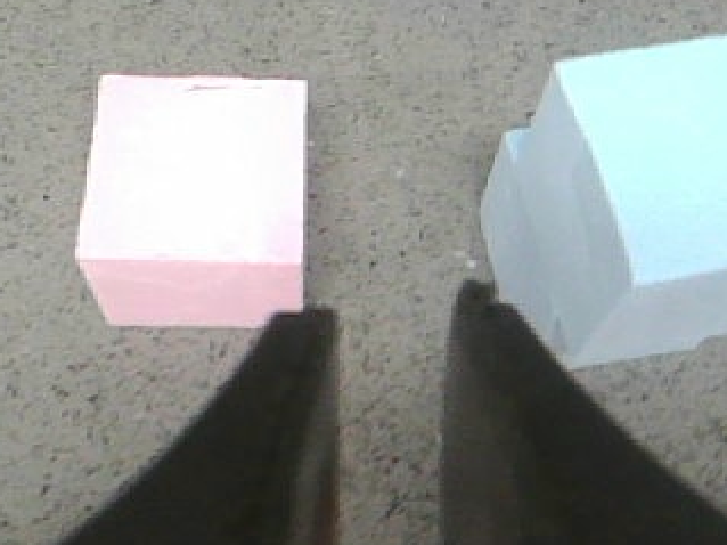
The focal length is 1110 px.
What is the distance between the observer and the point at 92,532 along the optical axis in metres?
0.078

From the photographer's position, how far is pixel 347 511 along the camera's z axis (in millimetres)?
348

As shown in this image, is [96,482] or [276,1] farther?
[276,1]

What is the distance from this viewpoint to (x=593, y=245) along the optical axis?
0.877 ft

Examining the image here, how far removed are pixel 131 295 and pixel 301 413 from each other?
0.821ft

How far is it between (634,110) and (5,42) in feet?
0.803

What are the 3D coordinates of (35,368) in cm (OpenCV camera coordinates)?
(-10.2, 2.9, 36.1)

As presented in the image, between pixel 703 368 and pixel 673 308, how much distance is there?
0.351 feet

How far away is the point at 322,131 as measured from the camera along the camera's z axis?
394 mm

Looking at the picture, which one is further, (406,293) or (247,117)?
(406,293)

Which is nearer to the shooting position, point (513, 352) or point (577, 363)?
point (513, 352)

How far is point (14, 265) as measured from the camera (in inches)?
14.67

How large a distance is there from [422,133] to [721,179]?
155mm

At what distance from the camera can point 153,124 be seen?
0.326m

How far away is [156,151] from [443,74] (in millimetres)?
127

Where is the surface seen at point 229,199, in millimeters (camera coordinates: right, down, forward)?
(-38, -21, 318)

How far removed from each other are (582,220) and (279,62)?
6.63 inches

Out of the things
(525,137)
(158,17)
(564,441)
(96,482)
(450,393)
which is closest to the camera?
(564,441)

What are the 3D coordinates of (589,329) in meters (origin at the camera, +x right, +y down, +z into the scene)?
(0.056, 0.014, 0.282)

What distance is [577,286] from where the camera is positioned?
285 mm

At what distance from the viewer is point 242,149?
12.73 inches

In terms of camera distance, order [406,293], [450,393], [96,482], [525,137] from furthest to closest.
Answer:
1. [406,293]
2. [96,482]
3. [525,137]
4. [450,393]

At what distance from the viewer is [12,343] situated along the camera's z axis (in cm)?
36.4
